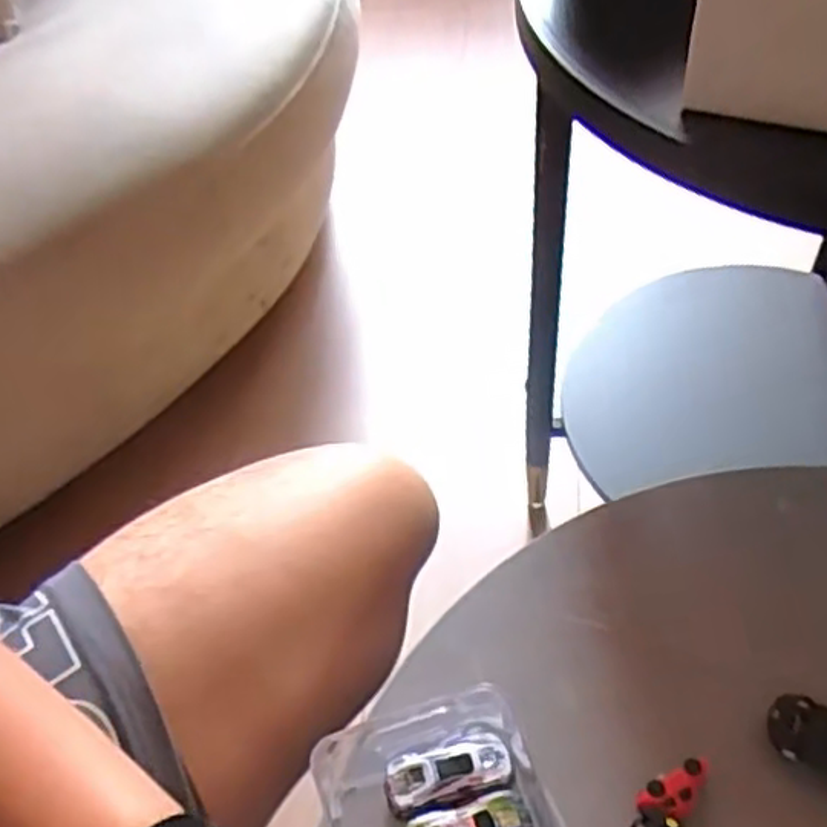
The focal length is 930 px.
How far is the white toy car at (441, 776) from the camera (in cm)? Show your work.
Opposite edges: (385, 793), (510, 758)
Physical size ≈ 6.6 cm
Apparent size = sqrt((510 - 385)^2 + (793 - 758)^2) = 130 px
Depth = focal length * physical size / apparent size = 930 * 6.6 / 130 = 47.2 cm
